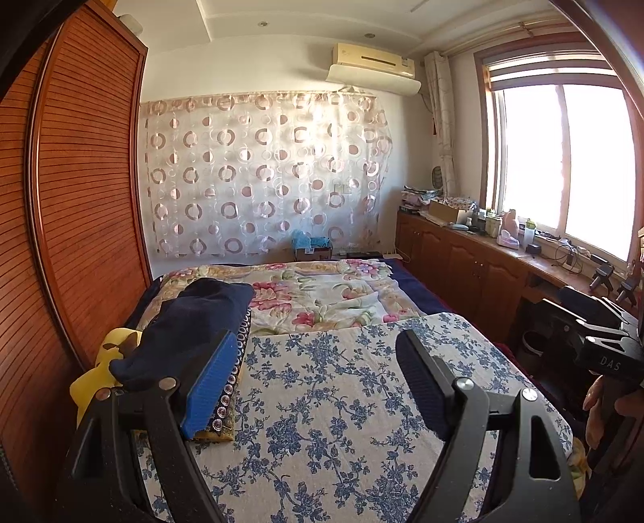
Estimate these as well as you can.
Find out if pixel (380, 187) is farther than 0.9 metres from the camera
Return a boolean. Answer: True
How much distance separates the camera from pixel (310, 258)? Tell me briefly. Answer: Maybe 1.95 metres.
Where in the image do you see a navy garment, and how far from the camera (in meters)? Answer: (193, 322), 0.35 metres
